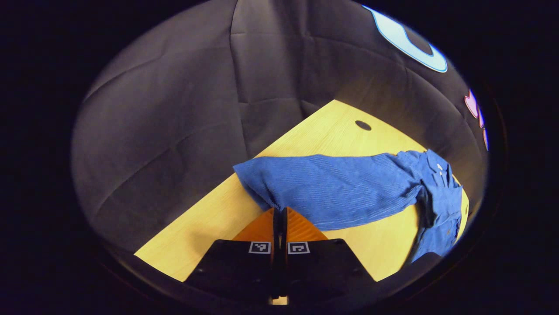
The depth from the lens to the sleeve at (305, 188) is 0.182 m.
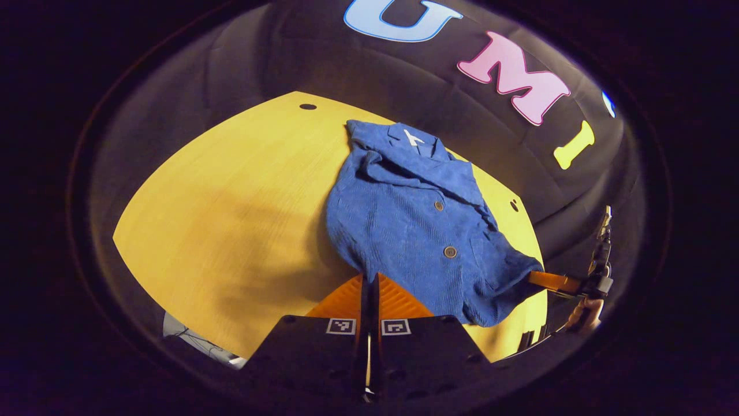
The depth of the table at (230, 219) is 0.183 m.
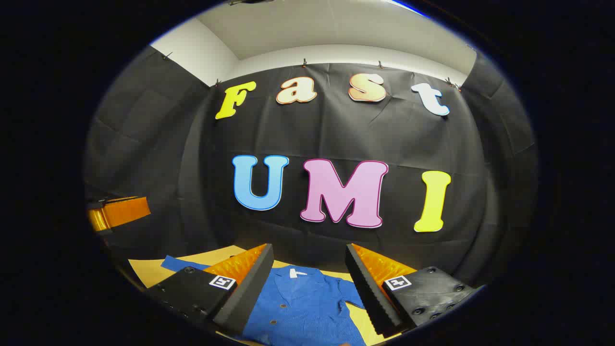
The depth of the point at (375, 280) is 0.069 m.
